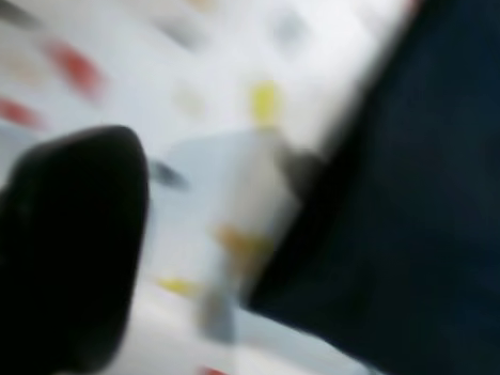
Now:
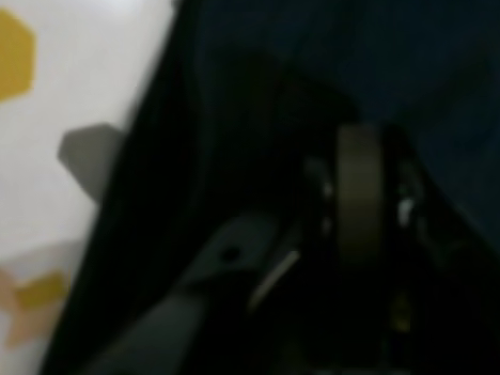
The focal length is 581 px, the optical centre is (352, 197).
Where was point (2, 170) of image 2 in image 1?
[249, 170]
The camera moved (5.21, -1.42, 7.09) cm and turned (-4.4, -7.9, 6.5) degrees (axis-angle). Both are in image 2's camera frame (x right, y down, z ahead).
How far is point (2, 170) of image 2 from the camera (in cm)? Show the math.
In image 1: (249, 170)
Lens distortion: small
With the camera's turn undone = (249, 170) rotated by (4.4, 7.9, -6.5) degrees = (325, 133)
Shift in x = 325 - 2 = 323 px
Pixels from centre = 325 - 352 = -27 px
Depth = (focal length * move right - pixels from centre * move ahead) / shift = (581 * 5.21 - (-27) * 7.09) / 323 = (3027.01 - (-191.43)) / 323 = 3218.44 / 323 = 10.0 cm
